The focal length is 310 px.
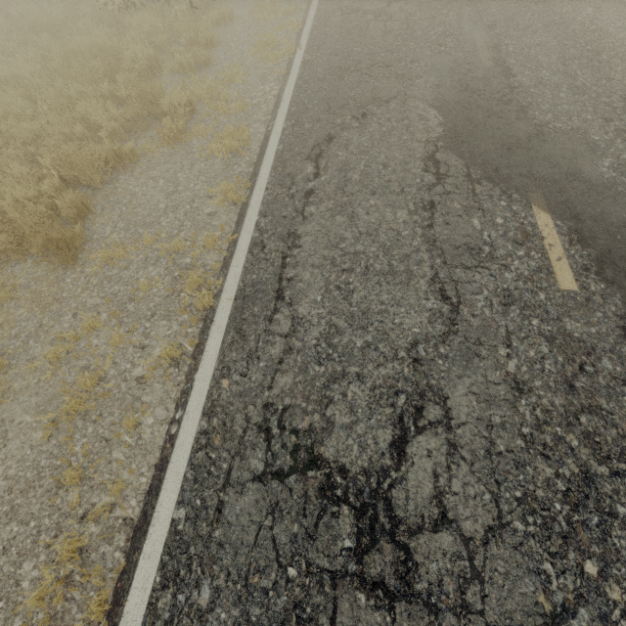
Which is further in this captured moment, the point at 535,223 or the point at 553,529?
the point at 535,223

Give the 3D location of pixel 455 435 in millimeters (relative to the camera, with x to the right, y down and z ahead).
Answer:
(1186, 1023, 2607)

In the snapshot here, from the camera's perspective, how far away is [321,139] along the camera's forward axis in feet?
16.4

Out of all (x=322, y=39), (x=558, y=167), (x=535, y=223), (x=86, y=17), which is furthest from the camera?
(x=86, y=17)

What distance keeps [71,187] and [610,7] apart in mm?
11672

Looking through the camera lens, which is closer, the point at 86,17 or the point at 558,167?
the point at 558,167

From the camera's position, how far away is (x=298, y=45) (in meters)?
6.92

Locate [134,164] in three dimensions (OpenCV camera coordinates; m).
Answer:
(-3.02, -2.51, 5.29)

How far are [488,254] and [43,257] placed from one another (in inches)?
227

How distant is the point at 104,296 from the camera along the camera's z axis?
3906 mm

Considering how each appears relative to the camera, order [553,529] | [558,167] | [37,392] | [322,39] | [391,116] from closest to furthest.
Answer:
[553,529] < [37,392] < [558,167] < [391,116] < [322,39]

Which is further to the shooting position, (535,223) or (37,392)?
(535,223)

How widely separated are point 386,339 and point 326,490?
56.9 inches

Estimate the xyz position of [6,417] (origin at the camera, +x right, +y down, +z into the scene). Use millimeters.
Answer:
(-3130, 1063, 3195)

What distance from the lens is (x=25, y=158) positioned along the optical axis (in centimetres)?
536

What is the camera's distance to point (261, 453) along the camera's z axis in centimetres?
269

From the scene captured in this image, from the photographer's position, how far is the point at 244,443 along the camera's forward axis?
9.02ft

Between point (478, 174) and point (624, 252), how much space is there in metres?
1.87

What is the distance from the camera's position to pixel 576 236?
3.59 meters

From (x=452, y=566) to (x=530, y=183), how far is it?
4.35 m

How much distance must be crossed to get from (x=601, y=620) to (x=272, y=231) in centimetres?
436

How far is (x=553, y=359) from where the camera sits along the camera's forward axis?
2.88 m

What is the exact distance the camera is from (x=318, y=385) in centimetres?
294
